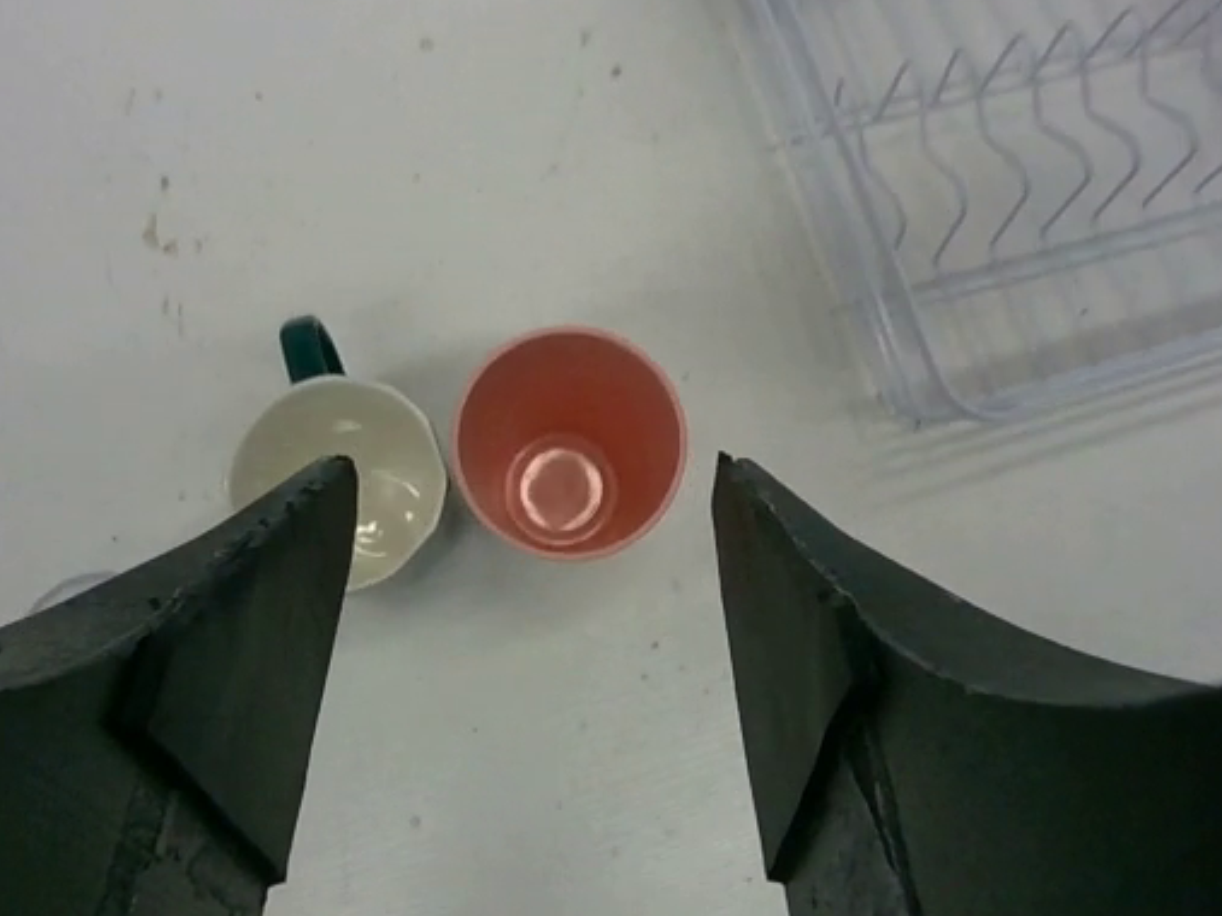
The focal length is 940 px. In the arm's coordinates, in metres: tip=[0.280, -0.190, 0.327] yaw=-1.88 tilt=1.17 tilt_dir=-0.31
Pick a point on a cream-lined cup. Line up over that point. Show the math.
Cream-lined cup: at (331, 413)
Spot straight below the gripper: (538, 638)
Offset right in the image ~ -0.082 m
Offset up in the image ~ 0.078 m
Image right, in the arm's axes = (cos(yaw), sin(yaw)) = (cos(-1.88), sin(-1.88)) = (-0.304, -0.953)
Image up, in the arm's axes = (-sin(yaw), cos(yaw)) = (0.953, -0.304)
Move = offset right * image right + offset up * image up = -0.082 * (-0.304, -0.953) + 0.078 * (0.953, -0.304) = (0.099, 0.054) m
New position = tip + move = (0.280, -0.190) + (0.099, 0.054) = (0.379, -0.136) m
Distance to move = sqrt(0.099**2 + 0.054**2) = 0.113 m
Already lined up (within 0.02 m)? 0.113 >= 0.02, so no
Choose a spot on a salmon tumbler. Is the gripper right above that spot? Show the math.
Salmon tumbler: at (572, 427)
Spot straight below the gripper: (538, 638)
Offset right in the image ~ 0.015 m
Offset up in the image ~ 0.098 m
Image right, in the arm's axes = (cos(yaw), sin(yaw)) = (cos(-1.88), sin(-1.88)) = (-0.304, -0.953)
Image up, in the arm's axes = (-sin(yaw), cos(yaw)) = (0.953, -0.304)
Move = offset right * image right + offset up * image up = 0.015 * (-0.304, -0.953) + 0.098 * (0.953, -0.304) = (0.089, -0.044) m
New position = tip + move = (0.280, -0.190) + (0.089, -0.044) = (0.369, -0.234) m
Distance to move = sqrt(0.089**2 + (-0.044)**2) = 0.099 m
Lined up (within 0.02 m)? 0.099 >= 0.02, so no
